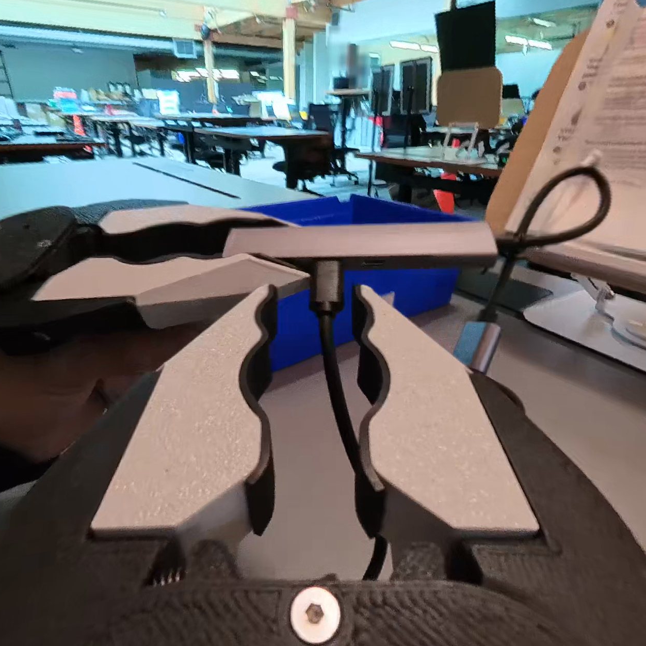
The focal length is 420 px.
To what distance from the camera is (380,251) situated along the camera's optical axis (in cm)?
15.5

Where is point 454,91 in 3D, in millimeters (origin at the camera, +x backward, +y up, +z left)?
(-1898, 1051, -591)

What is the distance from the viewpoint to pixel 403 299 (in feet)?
1.48

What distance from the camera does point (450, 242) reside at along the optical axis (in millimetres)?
154

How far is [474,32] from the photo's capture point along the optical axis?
1699 mm

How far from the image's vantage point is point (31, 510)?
0.209 feet

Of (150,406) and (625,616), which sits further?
(150,406)

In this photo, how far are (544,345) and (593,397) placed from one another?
86 millimetres

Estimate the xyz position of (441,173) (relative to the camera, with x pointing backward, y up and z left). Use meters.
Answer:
(-2.425, 0.867, -0.682)

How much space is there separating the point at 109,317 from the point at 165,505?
0.332 feet

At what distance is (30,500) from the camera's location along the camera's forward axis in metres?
0.07

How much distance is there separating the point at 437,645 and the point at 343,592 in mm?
12

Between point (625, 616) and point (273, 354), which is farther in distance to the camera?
point (273, 354)

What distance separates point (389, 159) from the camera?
2166mm

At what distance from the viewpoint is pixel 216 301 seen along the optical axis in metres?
0.15

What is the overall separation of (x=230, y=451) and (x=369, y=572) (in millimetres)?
134
